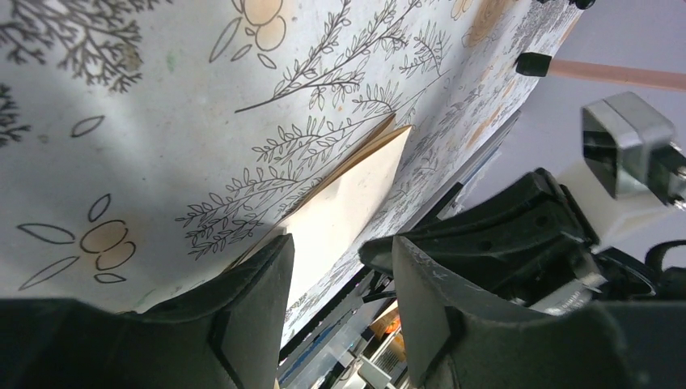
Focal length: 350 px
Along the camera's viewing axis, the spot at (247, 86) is 0.082 m out.
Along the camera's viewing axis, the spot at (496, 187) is 0.729 m out.
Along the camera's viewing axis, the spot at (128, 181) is 0.072 m out.
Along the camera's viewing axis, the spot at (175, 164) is 0.079 m out.
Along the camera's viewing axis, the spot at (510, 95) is 0.401 m out.
